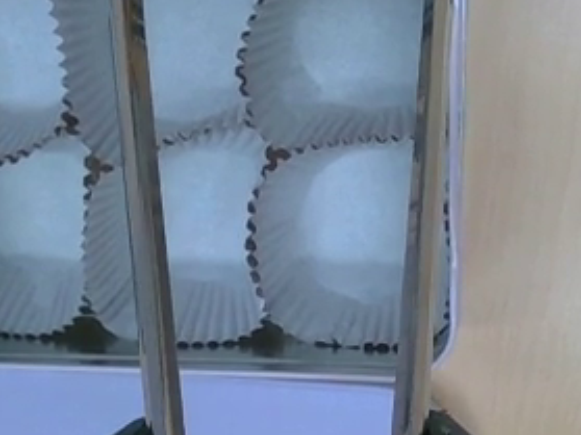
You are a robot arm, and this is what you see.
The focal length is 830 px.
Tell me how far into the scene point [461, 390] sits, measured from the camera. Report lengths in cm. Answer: About 30.3 cm from the camera.
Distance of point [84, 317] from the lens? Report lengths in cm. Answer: 28.5 cm, roughly.
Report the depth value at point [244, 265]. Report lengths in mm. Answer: It's 280 mm away.
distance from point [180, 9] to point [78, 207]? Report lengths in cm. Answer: About 7.4 cm apart.
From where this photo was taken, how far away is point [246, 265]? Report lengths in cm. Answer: Close to 27.9 cm.
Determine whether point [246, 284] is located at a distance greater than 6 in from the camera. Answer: Yes
